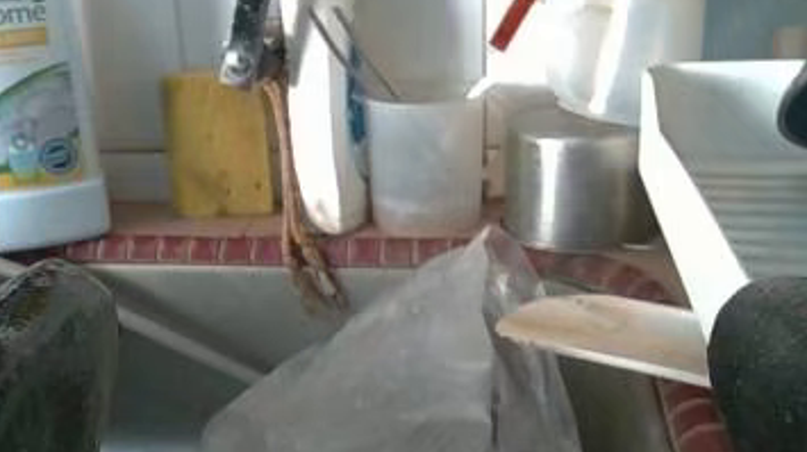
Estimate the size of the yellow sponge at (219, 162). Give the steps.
Real size ~ 8.7 cm
Edge pixels: (212, 75), (224, 215)
Size in the image = sqrt((224 - 212)**2 + (215 - 75)**2) = 141 px
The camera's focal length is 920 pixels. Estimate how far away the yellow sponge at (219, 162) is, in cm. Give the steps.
Depth = focal length * real size / size in the image = 920 * 8.7 / 141 = 56.8 cm
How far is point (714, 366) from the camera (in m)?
0.102
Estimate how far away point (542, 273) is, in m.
0.486
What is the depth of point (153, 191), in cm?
61.5
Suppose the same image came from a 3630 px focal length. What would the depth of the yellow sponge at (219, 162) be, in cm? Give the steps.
Depth = focal length * real size / size in the image = 3630 * 8.7 / 141 = 224.0 cm
